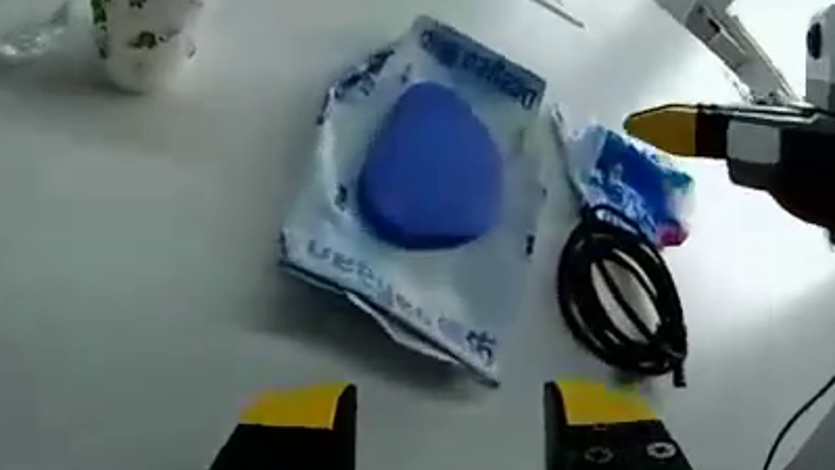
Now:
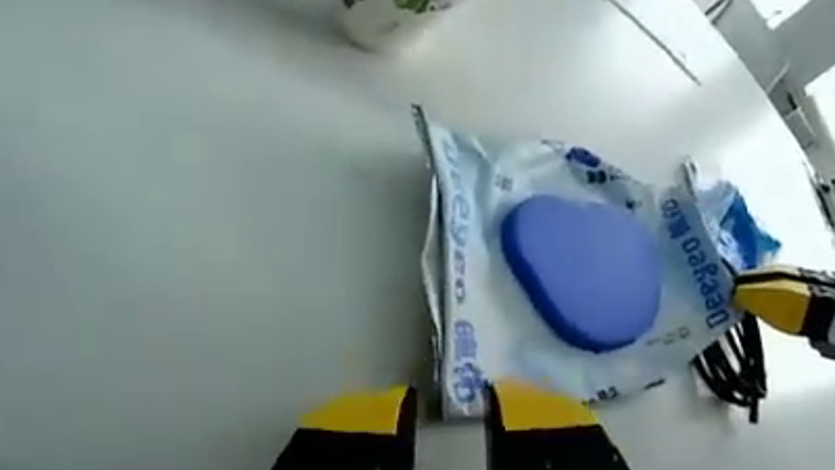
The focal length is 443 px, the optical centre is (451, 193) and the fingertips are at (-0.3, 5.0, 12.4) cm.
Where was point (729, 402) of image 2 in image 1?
[643, 374]
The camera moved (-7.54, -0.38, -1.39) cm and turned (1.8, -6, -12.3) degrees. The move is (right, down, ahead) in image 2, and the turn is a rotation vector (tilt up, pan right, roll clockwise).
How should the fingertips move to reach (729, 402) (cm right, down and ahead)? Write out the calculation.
Same point in image 1: (643, 374)
Lens distortion: too large to triangulate
Estimated depth: about 22.0 cm
Right of the camera: about 17.9 cm
Down from the camera: about 13.4 cm
From the fingertips = (right, down, depth) - fingertips = (17.9, 13.4, 22.0) - (-0.3, 5.0, 12.4) = (18.2, 8.4, 9.6) cm
If I closed now, would that point be between the fingertips? no
